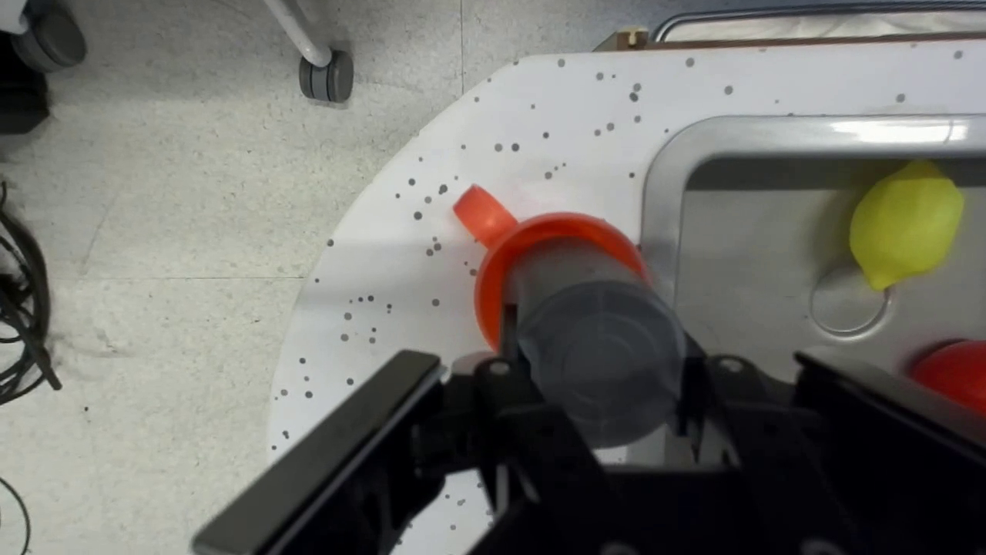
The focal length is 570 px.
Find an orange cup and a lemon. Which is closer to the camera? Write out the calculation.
Orange cup: at (481, 222), depth ≈ 21.2 cm
Lemon: at (909, 210), depth ≈ 24.4 cm
Compare the depths: 21.2 < 24.4
Answer: orange cup
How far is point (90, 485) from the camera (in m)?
0.927
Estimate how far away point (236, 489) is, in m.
0.918
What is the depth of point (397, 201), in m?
0.221
